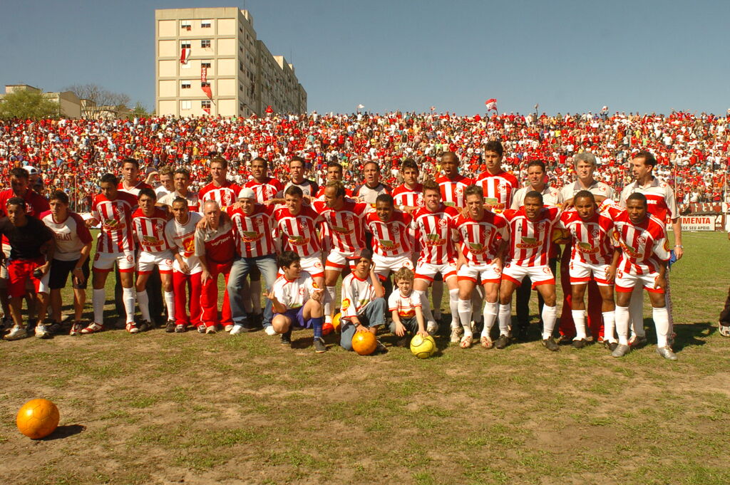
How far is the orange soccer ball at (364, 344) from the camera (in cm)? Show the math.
Edges: (351, 342), (377, 342)
True size ≈ 28.6 cm
Apparent size = 377 - 351 = 26 px
Focal length ≈ 540 px
Distance from the camera = focal length * true size / apparent size = 540 * 28.6 / 26 = 594.0 cm
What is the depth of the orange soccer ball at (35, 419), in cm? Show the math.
Edges: (15, 419), (59, 419)
True size ≈ 31.4 cm
Apparent size = 59 - 15 = 44 px
Distance from the camera = focal length * true size / apparent size = 540 * 31.4 / 44 = 385.4 cm
